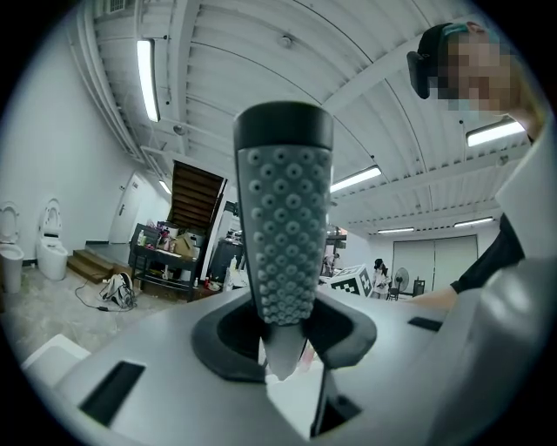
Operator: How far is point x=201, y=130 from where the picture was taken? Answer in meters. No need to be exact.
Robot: The depth is 1.47 m.
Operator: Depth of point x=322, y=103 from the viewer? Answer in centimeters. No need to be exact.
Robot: Somewhere near 111 cm.
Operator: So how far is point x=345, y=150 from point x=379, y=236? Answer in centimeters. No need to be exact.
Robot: Looks like 520 cm.
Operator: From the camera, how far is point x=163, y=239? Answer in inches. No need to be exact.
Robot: It's 77 in away.
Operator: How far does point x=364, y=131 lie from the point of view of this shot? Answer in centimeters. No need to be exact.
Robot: The camera is 126 cm from point x=364, y=131.
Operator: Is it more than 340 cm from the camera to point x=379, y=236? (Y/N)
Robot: Y
